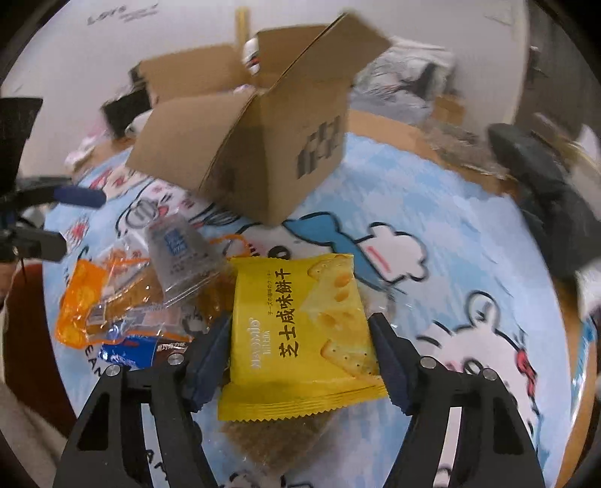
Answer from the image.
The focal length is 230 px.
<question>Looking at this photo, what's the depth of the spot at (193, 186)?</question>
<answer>That's 11.3 centimeters.</answer>
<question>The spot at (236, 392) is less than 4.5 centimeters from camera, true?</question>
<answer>No</answer>
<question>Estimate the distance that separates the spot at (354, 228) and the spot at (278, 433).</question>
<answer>roughly 16.8 centimeters</answer>
